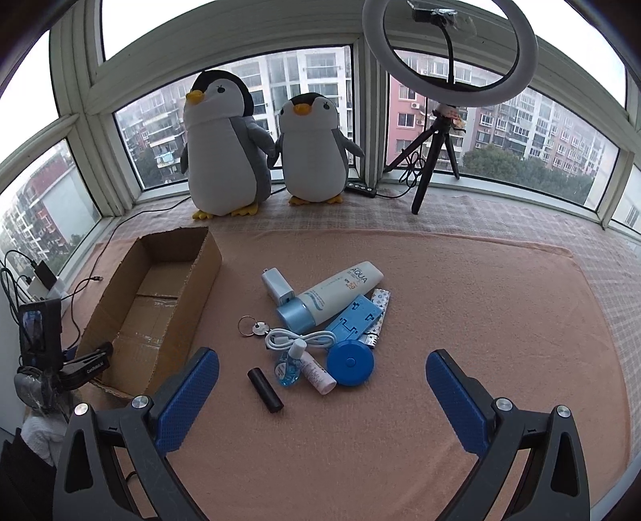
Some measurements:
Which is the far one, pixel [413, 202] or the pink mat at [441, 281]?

pixel [413, 202]

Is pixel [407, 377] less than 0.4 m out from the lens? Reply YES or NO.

YES

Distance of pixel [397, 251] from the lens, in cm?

36.8 cm

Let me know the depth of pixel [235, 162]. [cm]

39.6 cm

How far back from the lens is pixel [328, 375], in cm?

23.4 cm

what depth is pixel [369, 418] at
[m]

0.220 m

